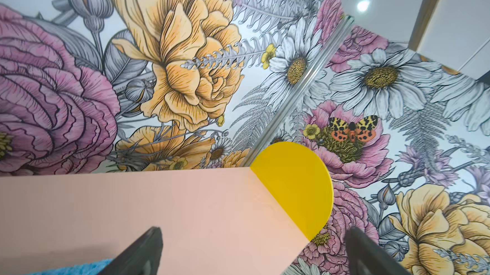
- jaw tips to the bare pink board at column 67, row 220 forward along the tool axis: 5 cm.
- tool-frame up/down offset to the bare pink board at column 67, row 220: 5 cm down.
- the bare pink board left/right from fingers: 16 cm left.
